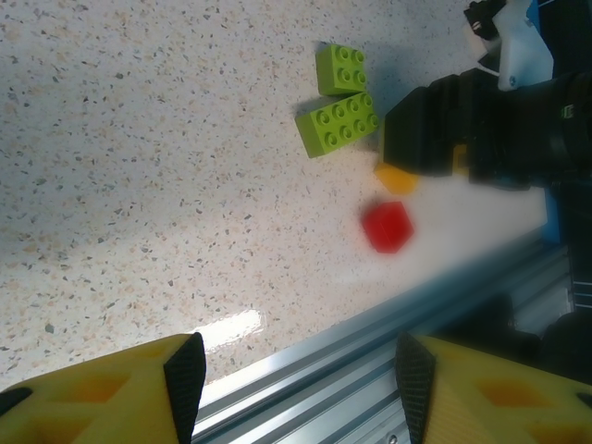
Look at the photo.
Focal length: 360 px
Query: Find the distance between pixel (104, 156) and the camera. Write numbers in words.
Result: eight inches
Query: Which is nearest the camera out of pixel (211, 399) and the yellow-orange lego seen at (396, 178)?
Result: pixel (211, 399)
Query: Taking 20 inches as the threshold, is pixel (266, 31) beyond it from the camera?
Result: nope
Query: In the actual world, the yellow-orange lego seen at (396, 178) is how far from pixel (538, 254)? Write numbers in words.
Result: fourteen inches
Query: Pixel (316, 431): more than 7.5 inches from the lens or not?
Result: yep
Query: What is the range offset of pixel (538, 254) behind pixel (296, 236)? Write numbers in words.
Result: ten inches
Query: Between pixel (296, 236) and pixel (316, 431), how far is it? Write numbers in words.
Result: six inches
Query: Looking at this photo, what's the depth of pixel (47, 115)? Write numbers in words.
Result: seven inches
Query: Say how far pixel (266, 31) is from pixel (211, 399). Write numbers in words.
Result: ten inches
